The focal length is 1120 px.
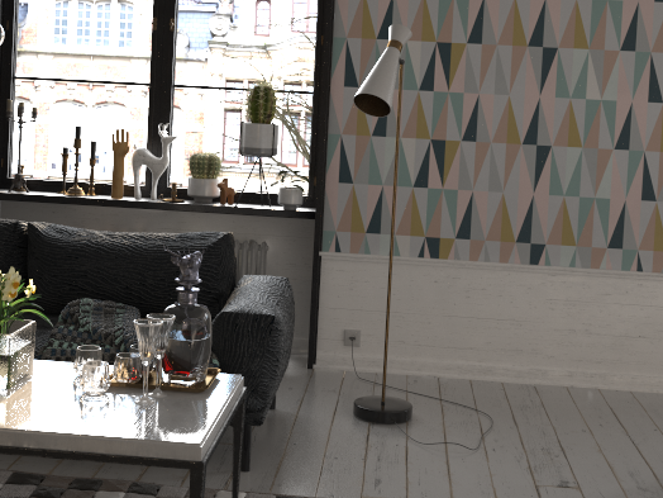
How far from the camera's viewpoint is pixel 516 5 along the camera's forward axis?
5.49 m

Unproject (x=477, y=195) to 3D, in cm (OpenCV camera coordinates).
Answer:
(73, -27, 563)

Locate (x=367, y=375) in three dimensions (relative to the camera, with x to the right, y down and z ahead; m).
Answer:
(0.18, 0.63, 5.69)

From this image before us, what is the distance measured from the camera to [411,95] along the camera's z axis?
558 centimetres

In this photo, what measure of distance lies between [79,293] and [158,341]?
60.7 inches

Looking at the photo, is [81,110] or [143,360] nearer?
[143,360]

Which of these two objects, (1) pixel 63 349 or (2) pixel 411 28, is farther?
(2) pixel 411 28

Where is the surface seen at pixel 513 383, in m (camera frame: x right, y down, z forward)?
(0.91, 0.67, 5.71)

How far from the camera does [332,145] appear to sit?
5648mm

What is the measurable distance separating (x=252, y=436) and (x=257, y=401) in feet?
1.48

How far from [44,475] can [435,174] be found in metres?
2.53

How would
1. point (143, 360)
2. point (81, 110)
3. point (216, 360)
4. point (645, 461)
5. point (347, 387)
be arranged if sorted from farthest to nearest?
1. point (81, 110)
2. point (347, 387)
3. point (645, 461)
4. point (216, 360)
5. point (143, 360)

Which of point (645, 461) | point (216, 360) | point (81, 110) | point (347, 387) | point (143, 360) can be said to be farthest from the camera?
point (81, 110)

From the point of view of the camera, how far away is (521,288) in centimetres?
567

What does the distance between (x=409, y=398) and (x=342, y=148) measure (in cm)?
128

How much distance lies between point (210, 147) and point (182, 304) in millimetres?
33851

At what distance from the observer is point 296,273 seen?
6031 mm

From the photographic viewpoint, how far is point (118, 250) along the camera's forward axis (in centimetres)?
466

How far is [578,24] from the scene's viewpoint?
548 cm

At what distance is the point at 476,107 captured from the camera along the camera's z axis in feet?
18.3

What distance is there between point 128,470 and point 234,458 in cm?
74

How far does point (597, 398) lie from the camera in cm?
550

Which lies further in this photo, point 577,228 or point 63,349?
point 577,228
